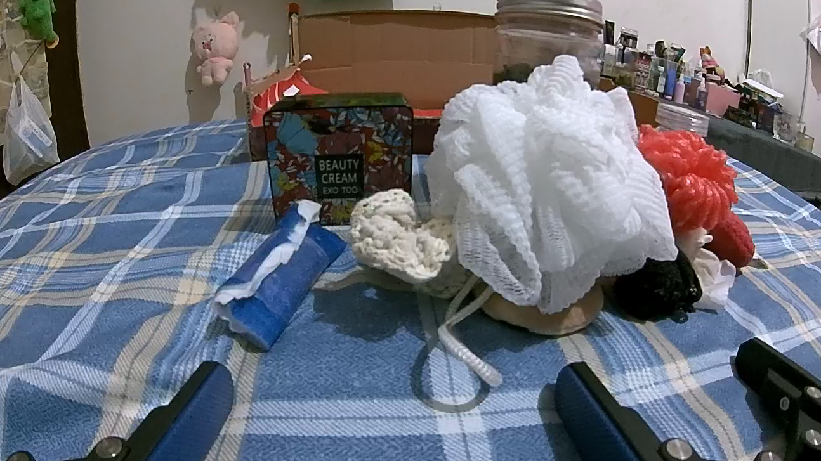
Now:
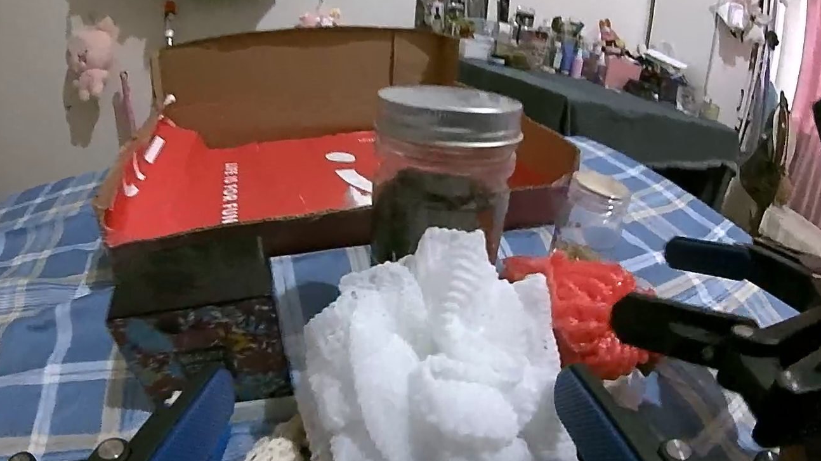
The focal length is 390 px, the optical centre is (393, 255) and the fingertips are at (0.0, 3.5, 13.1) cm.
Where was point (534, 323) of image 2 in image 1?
[622, 118]
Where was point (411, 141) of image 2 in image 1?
[519, 11]
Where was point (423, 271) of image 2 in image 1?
[532, 82]
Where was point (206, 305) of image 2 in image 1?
[356, 106]
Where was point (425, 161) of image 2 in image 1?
[531, 29]
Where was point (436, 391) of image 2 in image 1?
[548, 119]
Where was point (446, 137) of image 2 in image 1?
[547, 8]
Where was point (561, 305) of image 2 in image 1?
[648, 145]
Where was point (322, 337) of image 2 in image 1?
[455, 106]
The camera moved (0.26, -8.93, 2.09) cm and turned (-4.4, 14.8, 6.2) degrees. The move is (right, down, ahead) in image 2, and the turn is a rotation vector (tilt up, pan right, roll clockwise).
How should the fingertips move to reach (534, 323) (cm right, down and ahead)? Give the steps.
Match in image 1: (622, 118)
Lens distortion: too large to triangulate
Estimated depth ≈ 11.2 cm
Right of the camera ≈ 4.3 cm
Down from the camera ≈ 2.1 cm
From the fingertips = (right, down, depth) - fingertips = (4.3, 2.1, 11.2) - (0.0, 3.5, 13.1) = (4.3, -1.4, -1.9) cm
Between the fingers? no
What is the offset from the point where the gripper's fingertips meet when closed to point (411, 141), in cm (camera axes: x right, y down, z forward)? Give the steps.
Match in image 1: (519, 11)
Lens distortion: too large to triangulate
Estimated depth ≈ 12.8 cm
Right of the camera ≈ 0.6 cm
Down from the camera ≈ -3.9 cm
From the fingertips = (right, down, depth) - fingertips = (0.6, -3.9, 12.8) - (0.0, 3.5, 13.1) = (0.6, -7.4, -0.3) cm
Between the fingers? no
